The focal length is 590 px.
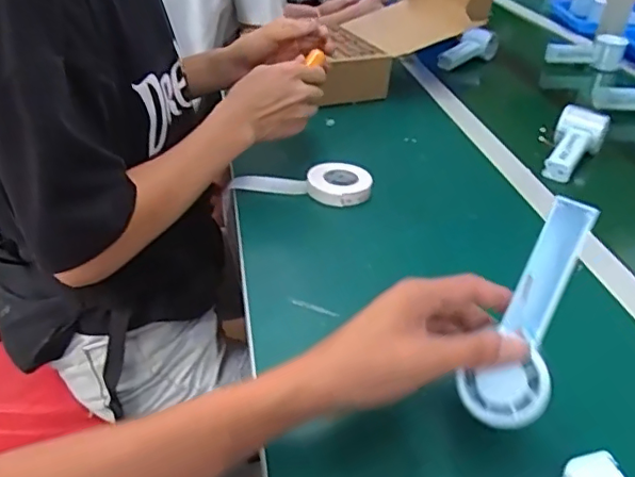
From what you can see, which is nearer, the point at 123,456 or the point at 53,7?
the point at 123,456

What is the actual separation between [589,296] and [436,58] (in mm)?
838

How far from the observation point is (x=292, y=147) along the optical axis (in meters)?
0.86

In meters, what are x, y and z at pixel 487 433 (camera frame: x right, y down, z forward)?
(0.119, 0.136, 0.415)

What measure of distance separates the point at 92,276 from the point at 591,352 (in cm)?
42.1

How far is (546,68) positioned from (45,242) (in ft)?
3.37

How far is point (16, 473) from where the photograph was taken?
340 millimetres

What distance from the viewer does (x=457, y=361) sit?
36.5 cm

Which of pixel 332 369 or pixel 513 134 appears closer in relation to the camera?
pixel 332 369

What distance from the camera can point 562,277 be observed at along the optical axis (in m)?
0.39

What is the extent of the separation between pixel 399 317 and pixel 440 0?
893 millimetres

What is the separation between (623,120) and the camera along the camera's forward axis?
996 mm

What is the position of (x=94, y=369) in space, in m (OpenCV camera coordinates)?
(-0.265, 0.156, 0.704)

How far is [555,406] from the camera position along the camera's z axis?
41.1 cm

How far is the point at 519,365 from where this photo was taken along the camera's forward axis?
0.38 metres

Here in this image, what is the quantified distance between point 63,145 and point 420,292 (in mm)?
323

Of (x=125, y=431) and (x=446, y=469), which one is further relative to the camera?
(x=446, y=469)

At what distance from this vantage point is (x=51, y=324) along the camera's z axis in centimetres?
69.5

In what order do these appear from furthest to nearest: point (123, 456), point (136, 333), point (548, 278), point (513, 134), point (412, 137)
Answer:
point (513, 134)
point (412, 137)
point (136, 333)
point (548, 278)
point (123, 456)

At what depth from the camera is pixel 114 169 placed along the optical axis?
1.702ft

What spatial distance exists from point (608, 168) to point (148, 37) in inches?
59.96

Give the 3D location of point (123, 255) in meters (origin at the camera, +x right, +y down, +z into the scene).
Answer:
(-0.184, 0.016, 0.562)

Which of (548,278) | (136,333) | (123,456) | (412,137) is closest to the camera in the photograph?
(123,456)
